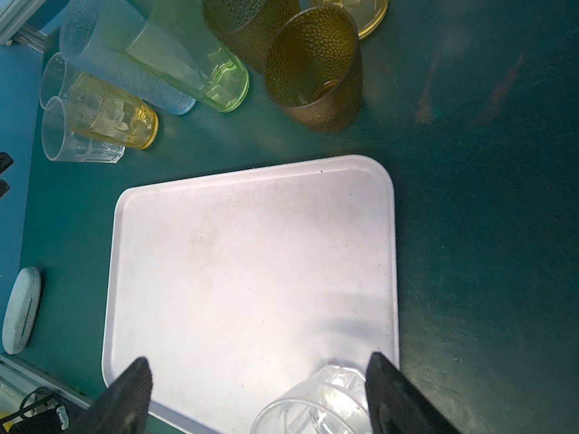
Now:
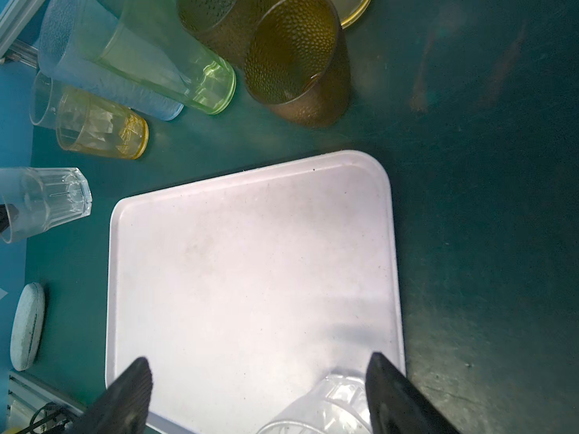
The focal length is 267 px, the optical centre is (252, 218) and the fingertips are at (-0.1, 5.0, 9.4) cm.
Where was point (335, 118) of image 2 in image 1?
[345, 124]
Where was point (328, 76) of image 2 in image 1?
[344, 85]
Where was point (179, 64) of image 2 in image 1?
[198, 61]
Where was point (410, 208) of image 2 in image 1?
[411, 212]
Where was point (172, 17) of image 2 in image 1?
[196, 16]
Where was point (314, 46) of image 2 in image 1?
[330, 55]
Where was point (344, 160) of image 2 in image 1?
[351, 164]
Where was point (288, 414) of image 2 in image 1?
[288, 395]
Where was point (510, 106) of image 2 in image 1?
[506, 124]
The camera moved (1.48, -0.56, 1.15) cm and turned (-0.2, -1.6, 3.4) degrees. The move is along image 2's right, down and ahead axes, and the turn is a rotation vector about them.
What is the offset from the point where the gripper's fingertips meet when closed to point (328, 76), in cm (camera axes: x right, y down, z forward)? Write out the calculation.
Same point in image 1: (344, 85)
Lens distortion: small
With the camera's turn undone = (344, 85) rotated by (0.2, 1.6, -3.4) degrees = (344, 77)
Parallax in x = 344 - 328 = 16 px
Pixels from centre = 344 - 252 = 92 px
Depth = (focal length * move right - pixels from centre * move ahead) / parallax = (267 * 1.48 - 92 * 1.15) / 16 = (395.16 - 105.8) / 16 = 289.36 / 16 = 18.1 cm
Right of the camera ~ 5.1 cm
Down from the camera ~ -8.9 cm
Offset = (right, down, depth) - fingertips = (5.1, -8.9, 18.1) - (-0.1, 5.0, 9.4) = (5.2, -13.9, 8.7) cm
Between the fingers? no
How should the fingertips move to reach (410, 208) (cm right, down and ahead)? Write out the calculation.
Same point in image 1: (411, 212)
Lens distortion: small, but non-square pixels can throw off triangulation
Depth ~ 20.3 cm
Right of the camera = (x - centre x) * depth / focal length = (410 - 252) * 20.3 / 267 = 12.0 cm
Down from the camera = (y - centre y) * depth / focal length = (208 - 218) * 20.3 / 267 = -0.8 cm
Offset = (right, down, depth) - fingertips = (12.0, -0.8, 20.3) - (-0.1, 5.0, 9.4) = (12.1, -5.8, 10.9) cm
Between the fingers? no
